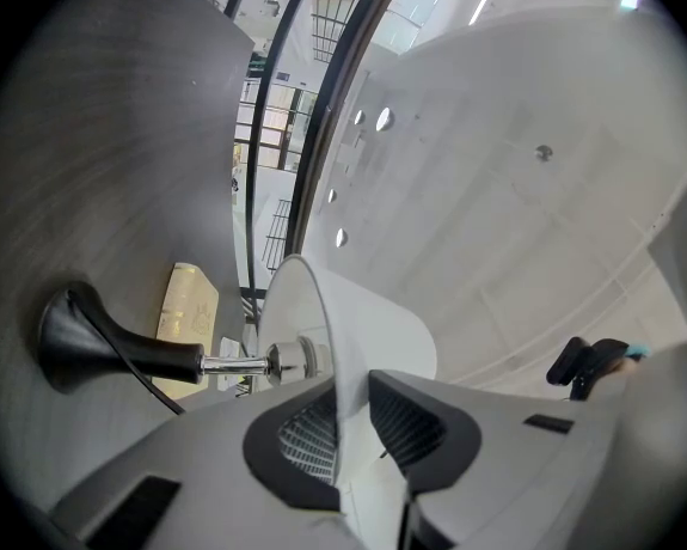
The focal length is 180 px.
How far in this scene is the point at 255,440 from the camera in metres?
0.041

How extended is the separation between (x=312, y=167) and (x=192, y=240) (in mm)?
481

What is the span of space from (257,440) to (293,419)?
0.017m

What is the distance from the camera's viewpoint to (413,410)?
6.2 centimetres

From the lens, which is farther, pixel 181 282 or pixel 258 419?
pixel 181 282

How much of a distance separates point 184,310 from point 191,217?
7.61 inches

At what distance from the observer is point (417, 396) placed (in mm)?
66

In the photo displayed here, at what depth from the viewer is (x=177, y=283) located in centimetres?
23.9

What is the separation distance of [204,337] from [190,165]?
1.118 ft

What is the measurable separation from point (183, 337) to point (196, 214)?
0.256 metres

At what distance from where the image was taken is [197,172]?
28.1cm

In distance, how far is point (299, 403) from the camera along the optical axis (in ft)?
0.210

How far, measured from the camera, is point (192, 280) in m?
0.260

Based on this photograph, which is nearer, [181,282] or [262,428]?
[262,428]

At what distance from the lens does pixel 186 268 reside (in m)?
0.256

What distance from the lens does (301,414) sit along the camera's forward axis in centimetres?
5.9

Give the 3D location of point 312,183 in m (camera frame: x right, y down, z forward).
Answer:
(-0.119, -0.354, 0.653)

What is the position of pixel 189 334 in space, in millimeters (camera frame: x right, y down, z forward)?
(-264, 98, 242)

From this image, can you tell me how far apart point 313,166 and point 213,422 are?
0.727 m

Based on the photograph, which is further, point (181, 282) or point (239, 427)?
point (181, 282)

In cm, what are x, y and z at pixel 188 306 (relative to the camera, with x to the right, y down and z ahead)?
(-25.9, 5.0, 24.3)
